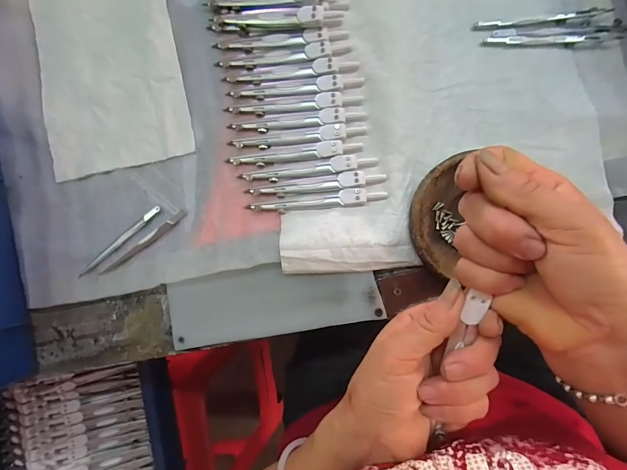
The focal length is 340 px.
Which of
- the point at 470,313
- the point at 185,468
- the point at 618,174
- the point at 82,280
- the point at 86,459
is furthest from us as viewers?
the point at 185,468

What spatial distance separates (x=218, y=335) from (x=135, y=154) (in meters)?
0.20

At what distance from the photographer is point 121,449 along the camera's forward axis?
1.529 ft

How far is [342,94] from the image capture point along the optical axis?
1.035 ft

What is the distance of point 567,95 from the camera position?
0.30 metres

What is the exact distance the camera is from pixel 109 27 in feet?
1.12

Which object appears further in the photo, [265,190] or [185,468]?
[185,468]

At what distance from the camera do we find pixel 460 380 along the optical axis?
0.654 feet

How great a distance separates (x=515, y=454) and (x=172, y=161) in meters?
0.35

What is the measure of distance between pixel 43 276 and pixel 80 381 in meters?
0.19

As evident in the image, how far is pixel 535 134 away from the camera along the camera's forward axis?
29.6 cm

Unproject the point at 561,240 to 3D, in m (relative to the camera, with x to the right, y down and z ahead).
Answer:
(0.119, 0.003, 0.163)

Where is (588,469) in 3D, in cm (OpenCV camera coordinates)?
(14.4, 12.3, 17.9)

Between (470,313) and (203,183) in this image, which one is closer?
(470,313)

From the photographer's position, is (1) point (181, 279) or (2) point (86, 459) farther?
(2) point (86, 459)

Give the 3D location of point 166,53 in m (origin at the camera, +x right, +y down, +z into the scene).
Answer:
(-0.144, -0.178, 0.334)

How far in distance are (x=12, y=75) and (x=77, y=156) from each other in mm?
108

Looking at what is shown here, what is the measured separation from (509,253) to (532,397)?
0.20 metres

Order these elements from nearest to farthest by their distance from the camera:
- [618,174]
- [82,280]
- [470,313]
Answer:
[470,313] < [618,174] < [82,280]

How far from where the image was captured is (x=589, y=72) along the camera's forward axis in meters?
0.30

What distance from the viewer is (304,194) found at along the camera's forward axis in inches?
12.50

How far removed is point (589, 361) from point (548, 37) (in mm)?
271

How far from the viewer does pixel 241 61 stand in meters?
0.33
